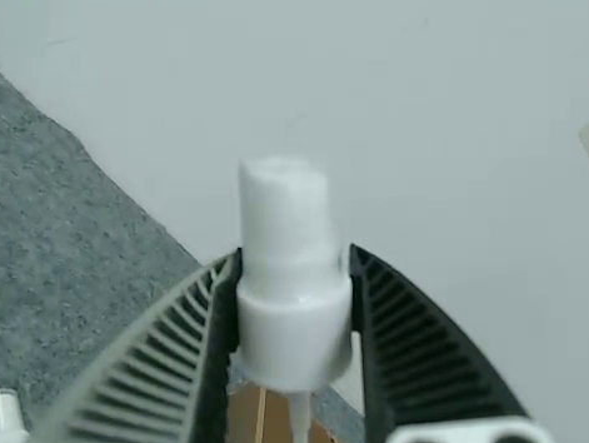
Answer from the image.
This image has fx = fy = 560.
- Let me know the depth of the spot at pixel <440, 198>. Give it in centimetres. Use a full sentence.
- From the viewpoint of this photo, the spot at pixel <440, 198> is 55.6 cm away.
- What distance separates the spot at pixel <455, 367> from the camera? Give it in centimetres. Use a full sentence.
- The scene depth at the spot at pixel <455, 367> is 9.0 cm.
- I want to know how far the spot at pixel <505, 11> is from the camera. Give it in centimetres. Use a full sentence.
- From the viewpoint of this photo, the spot at pixel <505, 11> is 49.5 cm away.
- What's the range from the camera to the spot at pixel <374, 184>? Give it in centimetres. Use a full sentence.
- The spot at pixel <374, 184> sits 55.1 cm from the camera.
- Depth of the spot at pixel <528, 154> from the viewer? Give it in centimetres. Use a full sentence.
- The distance from the camera to the spot at pixel <528, 154> is 53.7 cm.
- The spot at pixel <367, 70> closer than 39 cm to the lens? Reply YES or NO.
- NO
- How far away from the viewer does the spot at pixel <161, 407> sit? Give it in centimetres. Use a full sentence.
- The spot at pixel <161, 407> has a depth from the camera of 8.8 cm.
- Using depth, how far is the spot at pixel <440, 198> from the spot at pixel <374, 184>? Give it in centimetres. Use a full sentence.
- From the spot at pixel <440, 198> to the spot at pixel <374, 184> it is 6.9 cm.
